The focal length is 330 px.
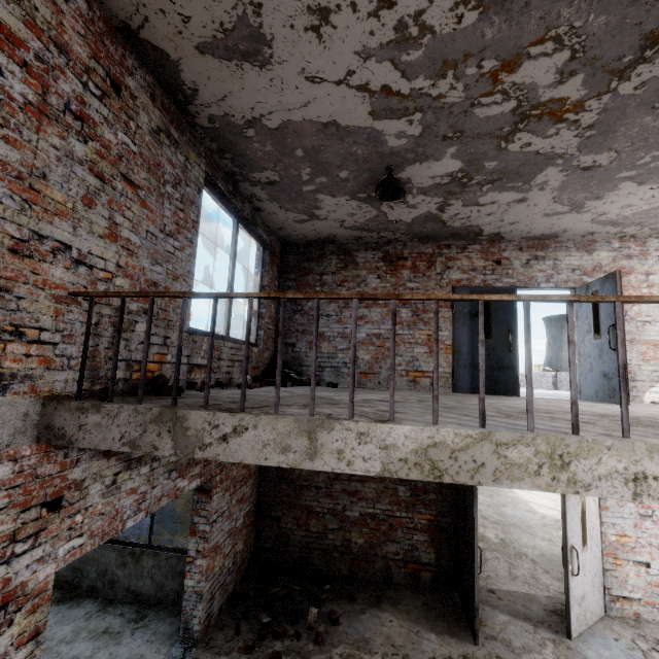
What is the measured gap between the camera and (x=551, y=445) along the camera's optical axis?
1822 mm

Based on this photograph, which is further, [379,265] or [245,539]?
[379,265]

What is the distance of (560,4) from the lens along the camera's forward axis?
2.56 metres

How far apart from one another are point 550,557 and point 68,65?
10.9 m

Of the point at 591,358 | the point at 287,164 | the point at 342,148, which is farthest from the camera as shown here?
the point at 591,358

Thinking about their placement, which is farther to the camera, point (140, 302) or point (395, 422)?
point (140, 302)

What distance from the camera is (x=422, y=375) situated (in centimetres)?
678

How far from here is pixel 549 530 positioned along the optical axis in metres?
8.54

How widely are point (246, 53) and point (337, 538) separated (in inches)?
292

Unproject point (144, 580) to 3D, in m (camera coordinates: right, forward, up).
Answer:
(-2.98, 5.30, -4.04)

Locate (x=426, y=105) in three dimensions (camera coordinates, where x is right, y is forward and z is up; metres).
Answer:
(1.05, 3.57, 2.43)

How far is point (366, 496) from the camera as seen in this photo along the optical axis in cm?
635

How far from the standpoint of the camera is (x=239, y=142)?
14.1 feet

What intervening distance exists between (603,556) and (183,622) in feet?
22.3

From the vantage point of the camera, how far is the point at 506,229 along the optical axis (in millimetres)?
6387

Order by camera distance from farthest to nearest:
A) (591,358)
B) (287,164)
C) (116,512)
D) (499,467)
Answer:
(591,358)
(287,164)
(116,512)
(499,467)

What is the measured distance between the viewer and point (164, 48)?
10.1ft

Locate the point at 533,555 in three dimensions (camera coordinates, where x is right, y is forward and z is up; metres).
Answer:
(4.52, 7.29, -5.00)

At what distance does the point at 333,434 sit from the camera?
2014mm

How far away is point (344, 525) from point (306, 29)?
7.27m

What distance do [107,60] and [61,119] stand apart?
859mm

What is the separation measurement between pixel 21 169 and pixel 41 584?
2.92 m

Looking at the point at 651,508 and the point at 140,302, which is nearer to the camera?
the point at 140,302
